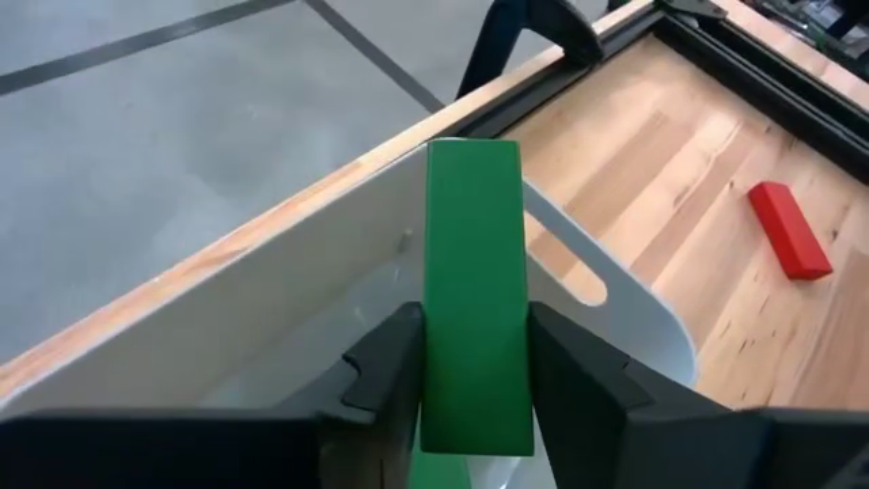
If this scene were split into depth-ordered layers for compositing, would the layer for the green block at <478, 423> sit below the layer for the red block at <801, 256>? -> No
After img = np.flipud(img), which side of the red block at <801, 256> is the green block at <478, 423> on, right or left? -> Left
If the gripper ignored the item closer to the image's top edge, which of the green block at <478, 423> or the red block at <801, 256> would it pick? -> The green block
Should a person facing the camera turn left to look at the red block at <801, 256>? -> Yes
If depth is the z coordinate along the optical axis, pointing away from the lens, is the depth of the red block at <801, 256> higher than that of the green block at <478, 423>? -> Yes
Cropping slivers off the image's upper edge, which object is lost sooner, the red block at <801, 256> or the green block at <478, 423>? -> The red block
